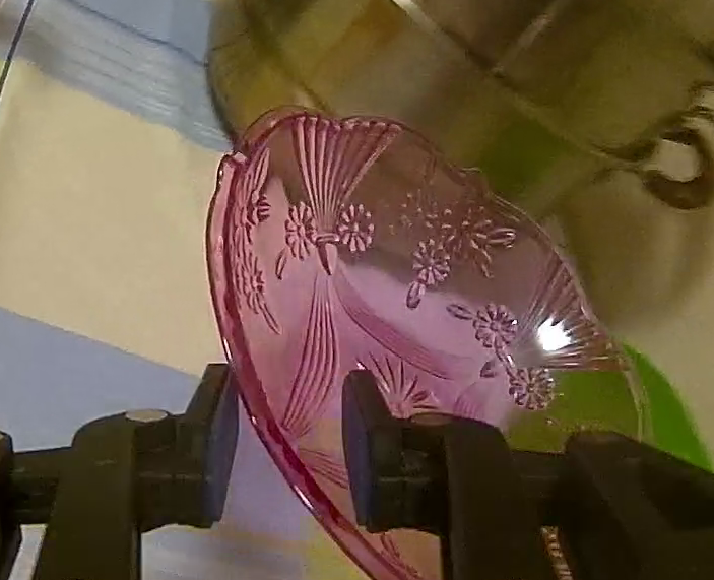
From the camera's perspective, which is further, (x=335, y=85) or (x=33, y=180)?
(x=335, y=85)

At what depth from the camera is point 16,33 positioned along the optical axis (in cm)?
36.9

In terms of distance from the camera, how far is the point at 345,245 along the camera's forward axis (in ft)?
0.776

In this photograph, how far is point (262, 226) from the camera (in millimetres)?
208

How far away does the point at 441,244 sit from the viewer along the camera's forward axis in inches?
10.18

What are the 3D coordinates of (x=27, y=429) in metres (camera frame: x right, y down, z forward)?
(-0.125, 0.056, 0.269)

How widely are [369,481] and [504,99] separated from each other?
0.933 ft

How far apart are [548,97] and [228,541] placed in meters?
0.253

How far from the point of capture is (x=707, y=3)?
1.101 ft

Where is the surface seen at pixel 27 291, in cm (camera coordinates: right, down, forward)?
(-13.8, 0.3, 29.9)

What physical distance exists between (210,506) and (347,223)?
147mm

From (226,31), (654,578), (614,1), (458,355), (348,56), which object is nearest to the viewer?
(654,578)

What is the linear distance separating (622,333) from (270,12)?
14.74 inches

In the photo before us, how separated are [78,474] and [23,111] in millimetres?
312

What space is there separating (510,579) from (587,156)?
1.175 ft

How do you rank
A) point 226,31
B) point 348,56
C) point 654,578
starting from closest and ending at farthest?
1. point 654,578
2. point 348,56
3. point 226,31

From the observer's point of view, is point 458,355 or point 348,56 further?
point 348,56

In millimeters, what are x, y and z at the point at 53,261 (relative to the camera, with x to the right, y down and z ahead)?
(-133, -11, 316)

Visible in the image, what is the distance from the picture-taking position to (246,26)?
1.287 feet

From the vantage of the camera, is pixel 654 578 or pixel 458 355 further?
pixel 458 355

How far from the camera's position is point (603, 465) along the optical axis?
93 mm

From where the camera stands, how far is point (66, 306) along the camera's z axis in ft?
1.012

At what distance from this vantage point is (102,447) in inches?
3.66
